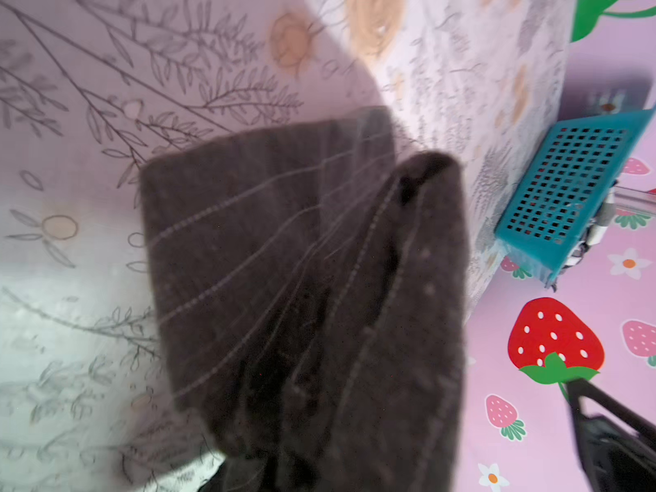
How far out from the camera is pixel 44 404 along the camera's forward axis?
95 millimetres

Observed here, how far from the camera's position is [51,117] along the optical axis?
7.1 centimetres

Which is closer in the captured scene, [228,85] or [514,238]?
[228,85]

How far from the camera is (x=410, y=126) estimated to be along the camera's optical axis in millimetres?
197

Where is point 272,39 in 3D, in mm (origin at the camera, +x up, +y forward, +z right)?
(74, 107, -22)

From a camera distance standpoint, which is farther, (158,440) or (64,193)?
(158,440)

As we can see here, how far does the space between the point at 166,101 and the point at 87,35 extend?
22 mm

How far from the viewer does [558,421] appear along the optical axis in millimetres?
624

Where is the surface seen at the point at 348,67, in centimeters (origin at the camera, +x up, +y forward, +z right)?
(8.2, 13.9, 1.0)

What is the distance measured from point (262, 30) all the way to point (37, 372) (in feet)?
0.467

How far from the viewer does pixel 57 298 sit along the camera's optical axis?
86 mm

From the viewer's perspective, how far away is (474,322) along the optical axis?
741 mm

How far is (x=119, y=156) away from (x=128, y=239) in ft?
0.090

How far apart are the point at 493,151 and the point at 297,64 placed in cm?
29.9

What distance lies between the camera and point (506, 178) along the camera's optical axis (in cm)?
42.6

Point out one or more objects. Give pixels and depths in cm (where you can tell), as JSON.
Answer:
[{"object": "gathered cloth", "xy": [307, 298]}, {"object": "blue basket", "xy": [570, 183], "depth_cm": 43.8}]

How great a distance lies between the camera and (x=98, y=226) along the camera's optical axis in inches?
3.45

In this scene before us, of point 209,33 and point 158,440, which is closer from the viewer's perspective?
point 209,33
